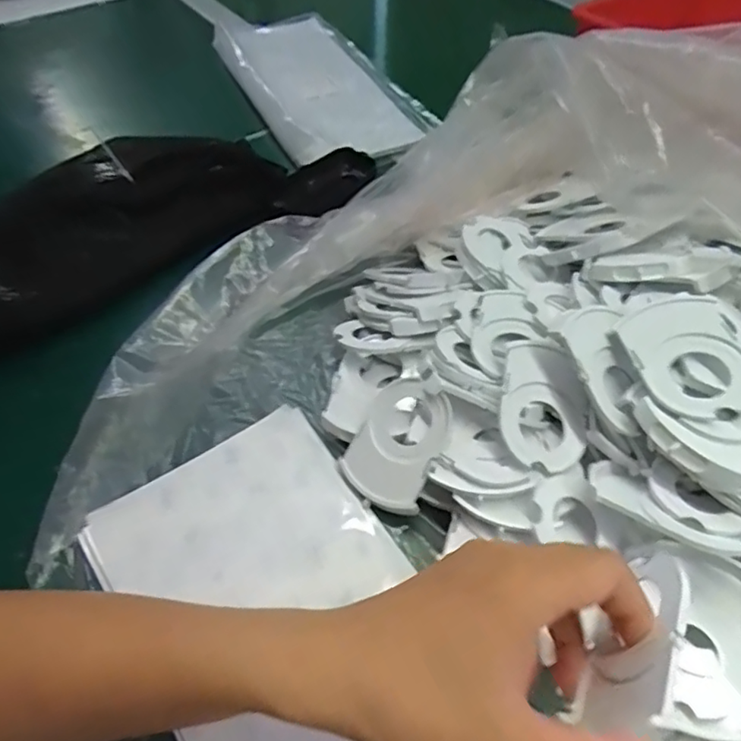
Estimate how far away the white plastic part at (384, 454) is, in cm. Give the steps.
Endpoints: (431, 380), (376, 506)
Physical size ≈ 8.3 cm
Size in the image = √((431 − 376)² + (506 − 380)²) = 137 px
Focal length ≈ 590 px
Depth = focal length × physical size ÷ size in the image = 590 × 8.3 ÷ 137 = 35.7 cm
